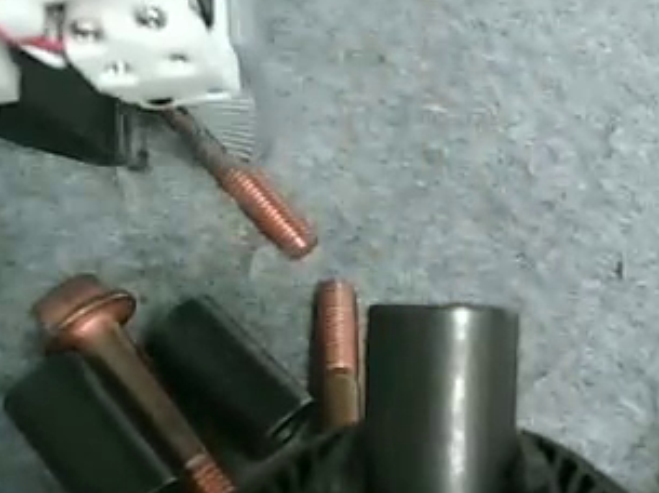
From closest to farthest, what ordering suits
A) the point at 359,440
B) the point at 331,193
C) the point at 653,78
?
1. the point at 359,440
2. the point at 331,193
3. the point at 653,78

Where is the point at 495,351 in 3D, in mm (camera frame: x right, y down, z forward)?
(21, 13, 120)

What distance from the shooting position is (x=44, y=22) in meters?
0.158

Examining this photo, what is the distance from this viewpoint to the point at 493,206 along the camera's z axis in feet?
0.897

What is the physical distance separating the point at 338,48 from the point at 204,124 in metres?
0.090

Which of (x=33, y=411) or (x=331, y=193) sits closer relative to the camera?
(x=33, y=411)

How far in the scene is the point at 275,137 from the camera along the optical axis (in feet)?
0.869

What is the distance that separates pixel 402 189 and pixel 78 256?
0.087 meters

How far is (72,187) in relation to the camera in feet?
0.773

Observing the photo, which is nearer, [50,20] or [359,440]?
[359,440]

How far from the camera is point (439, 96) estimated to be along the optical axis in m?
0.297

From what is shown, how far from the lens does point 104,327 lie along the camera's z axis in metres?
0.202

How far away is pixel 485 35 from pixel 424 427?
0.231 m

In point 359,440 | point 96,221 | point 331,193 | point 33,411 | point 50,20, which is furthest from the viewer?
point 331,193

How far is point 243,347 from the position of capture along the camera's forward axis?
0.671 ft

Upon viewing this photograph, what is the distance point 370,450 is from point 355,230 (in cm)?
13.6

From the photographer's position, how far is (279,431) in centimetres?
19.8

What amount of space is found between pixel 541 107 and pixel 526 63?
2.0 cm

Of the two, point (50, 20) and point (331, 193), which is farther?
point (331, 193)

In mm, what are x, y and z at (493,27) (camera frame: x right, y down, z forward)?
(55, -75, 329)

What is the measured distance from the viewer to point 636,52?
1.141 feet

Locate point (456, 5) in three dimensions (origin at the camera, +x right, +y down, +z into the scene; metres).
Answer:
(0.043, -0.082, 0.330)

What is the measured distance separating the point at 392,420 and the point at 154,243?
0.412 ft
